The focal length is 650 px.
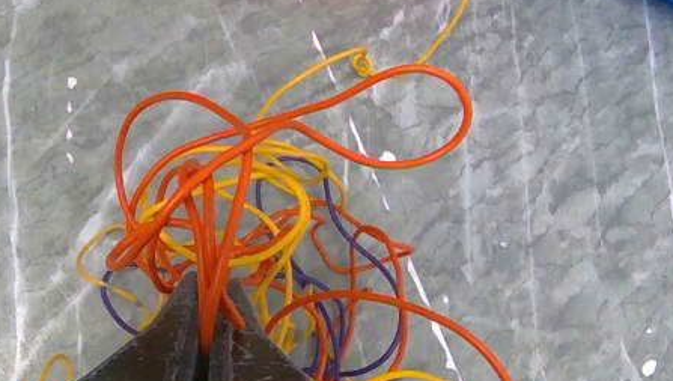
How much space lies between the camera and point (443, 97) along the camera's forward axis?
29.0 cm

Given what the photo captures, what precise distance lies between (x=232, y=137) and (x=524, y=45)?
0.476ft

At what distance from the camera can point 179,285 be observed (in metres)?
0.13

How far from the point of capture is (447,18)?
301mm

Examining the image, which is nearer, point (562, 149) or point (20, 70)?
point (20, 70)

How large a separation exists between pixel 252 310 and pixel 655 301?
24.1cm

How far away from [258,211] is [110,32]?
0.09 meters

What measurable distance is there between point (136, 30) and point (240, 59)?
0.139 ft

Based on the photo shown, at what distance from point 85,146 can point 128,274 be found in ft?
0.17

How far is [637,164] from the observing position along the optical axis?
0.32 m

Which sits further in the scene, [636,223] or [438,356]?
[636,223]

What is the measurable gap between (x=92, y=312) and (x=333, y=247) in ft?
0.31

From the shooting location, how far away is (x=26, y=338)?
0.679ft

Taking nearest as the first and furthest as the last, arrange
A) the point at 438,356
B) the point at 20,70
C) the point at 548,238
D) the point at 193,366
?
the point at 193,366, the point at 20,70, the point at 438,356, the point at 548,238

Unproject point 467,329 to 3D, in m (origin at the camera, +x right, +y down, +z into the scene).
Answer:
(0.051, 0.055, 0.266)

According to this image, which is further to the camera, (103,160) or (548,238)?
(548,238)

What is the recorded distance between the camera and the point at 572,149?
0.31 m

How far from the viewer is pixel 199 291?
128 mm

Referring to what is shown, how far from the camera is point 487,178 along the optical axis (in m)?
0.29

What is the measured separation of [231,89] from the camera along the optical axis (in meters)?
0.26

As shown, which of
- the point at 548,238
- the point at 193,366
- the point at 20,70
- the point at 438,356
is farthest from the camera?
the point at 548,238

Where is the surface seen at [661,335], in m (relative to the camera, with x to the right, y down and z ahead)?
(0.138, 0.062, 0.298)

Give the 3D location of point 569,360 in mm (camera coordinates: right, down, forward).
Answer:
(94, 70, 279)
